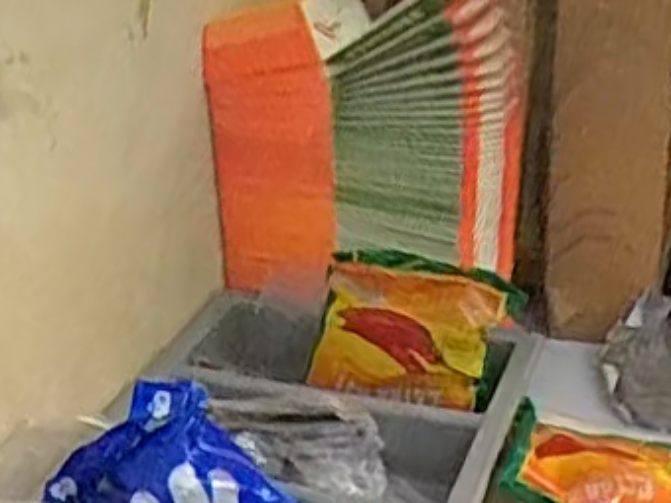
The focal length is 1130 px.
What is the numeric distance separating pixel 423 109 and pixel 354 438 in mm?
252

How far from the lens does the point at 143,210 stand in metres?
0.869

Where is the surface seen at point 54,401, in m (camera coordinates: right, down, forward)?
(-0.185, 0.099, 0.744)

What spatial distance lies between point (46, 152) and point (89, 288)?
109 mm

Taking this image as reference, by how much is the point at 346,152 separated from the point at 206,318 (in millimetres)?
177

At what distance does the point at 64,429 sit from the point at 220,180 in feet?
0.977

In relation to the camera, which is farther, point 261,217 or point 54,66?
point 261,217

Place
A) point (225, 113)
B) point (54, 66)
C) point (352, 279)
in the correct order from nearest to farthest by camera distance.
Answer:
point (54, 66)
point (352, 279)
point (225, 113)

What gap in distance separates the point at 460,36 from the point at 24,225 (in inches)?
13.28

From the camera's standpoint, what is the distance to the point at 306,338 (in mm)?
949

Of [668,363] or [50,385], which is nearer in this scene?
[50,385]

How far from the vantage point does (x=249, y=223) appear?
96.9 centimetres

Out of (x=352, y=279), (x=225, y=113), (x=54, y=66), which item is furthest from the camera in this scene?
(x=225, y=113)

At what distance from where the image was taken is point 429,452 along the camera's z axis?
810 millimetres

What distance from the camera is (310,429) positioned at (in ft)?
2.635

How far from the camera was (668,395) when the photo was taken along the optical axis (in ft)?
3.259

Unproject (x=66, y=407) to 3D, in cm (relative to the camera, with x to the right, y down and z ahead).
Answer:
(-18.0, 10.4, 75.5)

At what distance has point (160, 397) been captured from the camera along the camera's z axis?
2.295 ft

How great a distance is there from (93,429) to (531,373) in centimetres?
39.4

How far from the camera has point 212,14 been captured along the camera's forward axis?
0.921 m

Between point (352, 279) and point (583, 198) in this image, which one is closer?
point (352, 279)

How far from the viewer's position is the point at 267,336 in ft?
3.100

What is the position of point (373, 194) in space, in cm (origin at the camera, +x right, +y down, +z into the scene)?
(3.1, -4.6, 92.3)
